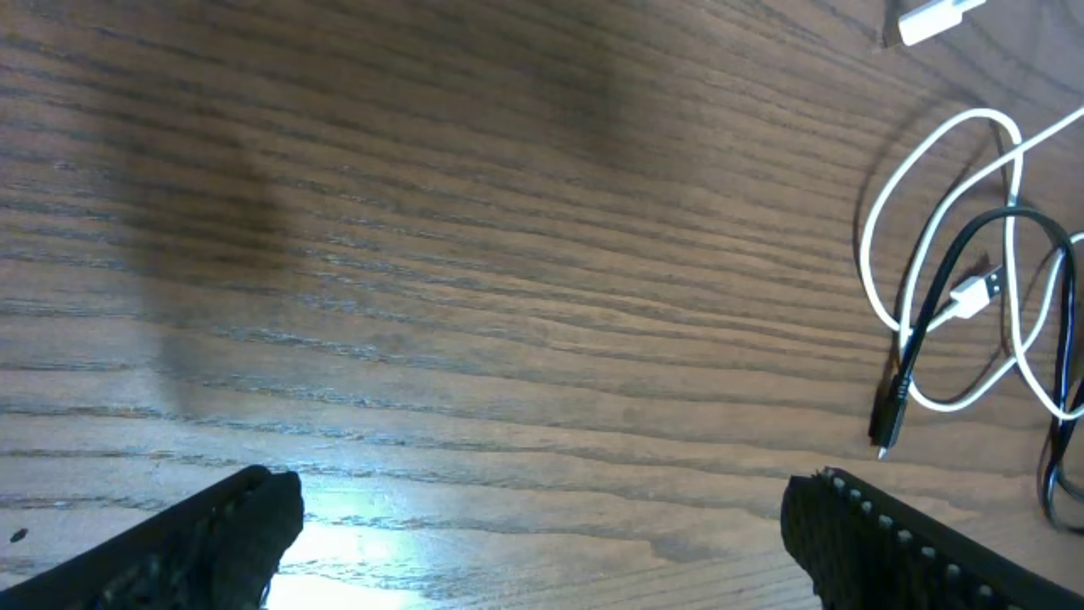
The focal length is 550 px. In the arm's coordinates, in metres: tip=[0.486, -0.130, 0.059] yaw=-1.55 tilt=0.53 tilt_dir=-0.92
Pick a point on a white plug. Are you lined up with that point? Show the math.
White plug: at (920, 31)
Going straight down, the gripper lands at: (442, 394)
Offset right in the image ≈ 0.175 m
Offset up in the image ≈ 0.116 m
Image right, in the arm's axes = (cos(yaw), sin(yaw)) = (cos(-1.55), sin(-1.55)) = (0.021, -1.000)
Image up, in the arm's axes = (-sin(yaw), cos(yaw)) = (1.000, 0.021)
Move = offset right · image right + offset up · image up = 0.175 · (0.021, -1.000) + 0.116 · (1.000, 0.021) = (0.120, -0.173) m
New position = tip + move = (0.486, -0.130) + (0.120, -0.173) = (0.606, -0.303) m
Distance to move = √(0.120² + (-0.173)²) = 0.211 m
Lined up (within 0.02 m)? 0.211 ≥ 0.02, so no
